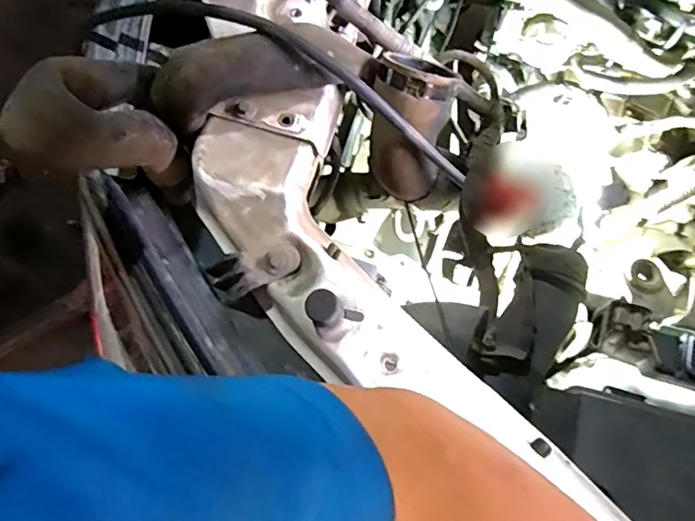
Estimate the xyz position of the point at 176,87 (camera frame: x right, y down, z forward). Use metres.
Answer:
(-0.124, -0.126, 0.379)

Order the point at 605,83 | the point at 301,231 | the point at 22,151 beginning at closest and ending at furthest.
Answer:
the point at 22,151 → the point at 301,231 → the point at 605,83

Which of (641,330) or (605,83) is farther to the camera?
(605,83)

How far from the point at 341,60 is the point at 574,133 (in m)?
0.522

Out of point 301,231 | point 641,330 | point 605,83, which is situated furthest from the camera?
point 605,83

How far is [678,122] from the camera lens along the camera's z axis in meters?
0.664

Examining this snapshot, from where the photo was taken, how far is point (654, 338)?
437 millimetres

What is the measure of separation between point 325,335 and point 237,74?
196mm

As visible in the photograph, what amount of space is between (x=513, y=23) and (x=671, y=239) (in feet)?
1.479

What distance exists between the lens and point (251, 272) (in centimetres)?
37.1

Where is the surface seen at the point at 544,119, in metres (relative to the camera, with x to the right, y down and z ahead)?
(0.302, -0.216, 0.789)

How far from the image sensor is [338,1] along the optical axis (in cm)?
44.0

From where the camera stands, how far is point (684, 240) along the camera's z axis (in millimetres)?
841

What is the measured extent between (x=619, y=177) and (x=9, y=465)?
81.0 cm

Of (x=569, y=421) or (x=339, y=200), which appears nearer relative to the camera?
(x=569, y=421)

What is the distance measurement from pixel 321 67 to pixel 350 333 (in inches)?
8.06

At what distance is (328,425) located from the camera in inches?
7.84

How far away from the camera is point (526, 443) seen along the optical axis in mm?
326

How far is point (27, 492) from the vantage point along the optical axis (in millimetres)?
134

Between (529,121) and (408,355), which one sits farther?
(529,121)

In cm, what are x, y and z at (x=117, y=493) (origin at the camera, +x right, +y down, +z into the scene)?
(-6.2, 6.2, 14.8)

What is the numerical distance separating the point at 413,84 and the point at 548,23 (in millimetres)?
370

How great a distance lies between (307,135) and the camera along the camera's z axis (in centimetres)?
40.0
